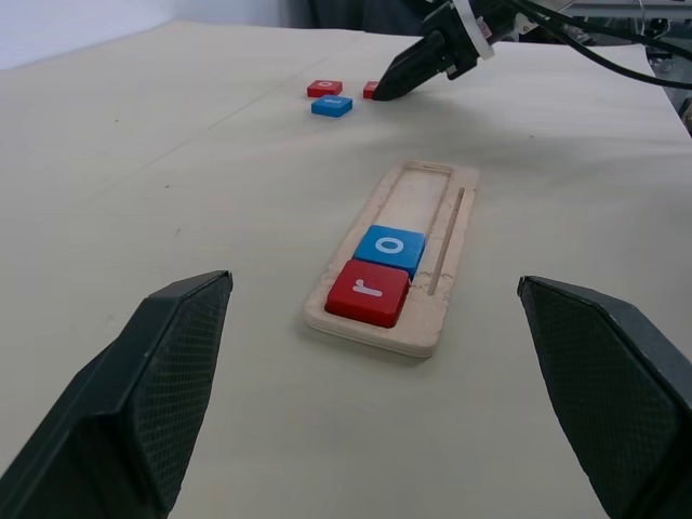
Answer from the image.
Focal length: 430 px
Q1. Is the spot at (404, 385) in excess of 13 cm from the lens? Answer yes or no.
A1. yes

Q2. Is the spot at (501, 220) in excess of 10 cm from the lens? Answer yes or no.
A2. yes

Q3. Is the spot at (361, 204) in excess of 50 cm from the lens? Answer yes or no.
A3. no

